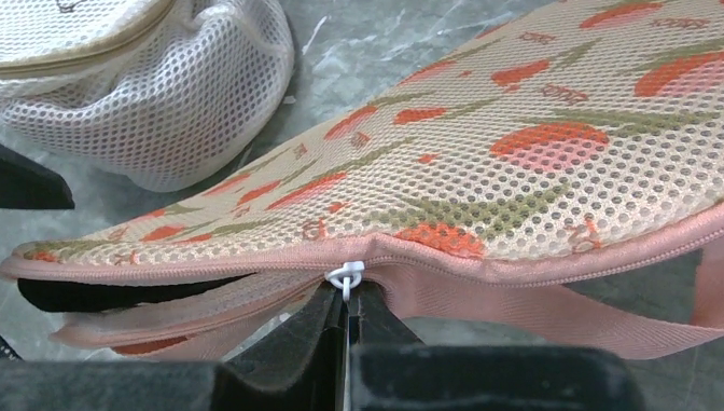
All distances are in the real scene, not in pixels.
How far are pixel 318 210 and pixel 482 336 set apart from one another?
139 mm

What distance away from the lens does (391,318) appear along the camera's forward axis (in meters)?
0.099

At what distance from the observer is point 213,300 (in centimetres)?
13.3

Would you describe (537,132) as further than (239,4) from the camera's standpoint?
No

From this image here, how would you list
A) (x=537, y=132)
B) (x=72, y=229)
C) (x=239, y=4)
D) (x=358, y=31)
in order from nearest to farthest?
(x=537, y=132), (x=239, y=4), (x=358, y=31), (x=72, y=229)

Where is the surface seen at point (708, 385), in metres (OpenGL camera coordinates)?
(0.147, -0.076, -0.191)

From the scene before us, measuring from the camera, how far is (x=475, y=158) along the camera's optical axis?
5.08 inches

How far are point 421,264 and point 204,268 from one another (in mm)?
55

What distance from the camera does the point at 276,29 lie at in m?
0.314

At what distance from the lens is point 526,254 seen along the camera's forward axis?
10.7 cm

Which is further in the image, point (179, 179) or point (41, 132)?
point (179, 179)

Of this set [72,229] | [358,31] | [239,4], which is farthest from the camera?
[72,229]

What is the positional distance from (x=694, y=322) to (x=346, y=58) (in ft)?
0.783

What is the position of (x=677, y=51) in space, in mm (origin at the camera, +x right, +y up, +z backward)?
(92, 45, -135)

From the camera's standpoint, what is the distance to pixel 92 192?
362mm

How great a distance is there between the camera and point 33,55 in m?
0.243

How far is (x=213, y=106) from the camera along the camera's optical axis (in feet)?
0.914

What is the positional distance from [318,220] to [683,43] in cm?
11.9

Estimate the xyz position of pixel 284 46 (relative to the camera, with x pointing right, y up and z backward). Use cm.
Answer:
(-5.0, 10.3, -30.9)

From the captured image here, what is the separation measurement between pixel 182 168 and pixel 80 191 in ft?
0.428

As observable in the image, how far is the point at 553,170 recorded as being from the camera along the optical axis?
0.379 feet

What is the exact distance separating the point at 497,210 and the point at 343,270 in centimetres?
4.1
